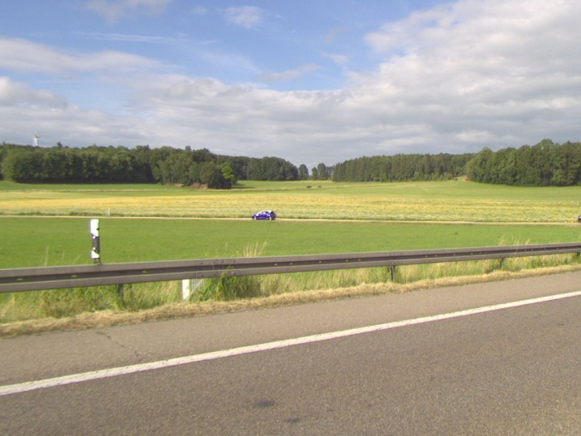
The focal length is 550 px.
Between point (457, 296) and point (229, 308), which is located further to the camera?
point (457, 296)

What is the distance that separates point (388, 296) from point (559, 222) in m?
74.6

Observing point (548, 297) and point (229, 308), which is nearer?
point (229, 308)

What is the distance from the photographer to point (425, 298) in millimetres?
9854

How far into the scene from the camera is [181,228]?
7406cm

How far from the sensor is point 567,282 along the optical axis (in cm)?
1183

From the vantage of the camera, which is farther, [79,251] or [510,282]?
[79,251]

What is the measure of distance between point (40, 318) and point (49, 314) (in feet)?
1.47

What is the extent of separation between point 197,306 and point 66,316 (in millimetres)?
1801

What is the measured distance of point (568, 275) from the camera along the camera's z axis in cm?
1324

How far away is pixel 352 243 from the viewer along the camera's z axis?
156 ft

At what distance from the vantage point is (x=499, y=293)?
1026cm

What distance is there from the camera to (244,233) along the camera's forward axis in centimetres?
6268

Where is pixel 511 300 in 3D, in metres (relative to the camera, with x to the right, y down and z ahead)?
(3.98, 1.42, 9.59)

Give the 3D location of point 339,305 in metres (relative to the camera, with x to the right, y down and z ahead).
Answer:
(0.82, 1.40, 9.17)

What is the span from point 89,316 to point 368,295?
485 centimetres

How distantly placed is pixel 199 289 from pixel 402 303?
12.2ft

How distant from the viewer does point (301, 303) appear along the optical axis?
9.49 meters

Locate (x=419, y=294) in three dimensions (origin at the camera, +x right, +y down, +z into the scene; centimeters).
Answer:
(249, 141, 1041)

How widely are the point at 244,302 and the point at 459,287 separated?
4.77m

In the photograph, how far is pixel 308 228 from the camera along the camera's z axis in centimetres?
7145

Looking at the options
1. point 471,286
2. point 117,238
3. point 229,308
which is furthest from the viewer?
point 117,238

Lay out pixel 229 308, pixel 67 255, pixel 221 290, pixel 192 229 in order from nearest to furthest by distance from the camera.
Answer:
1. pixel 229 308
2. pixel 221 290
3. pixel 67 255
4. pixel 192 229
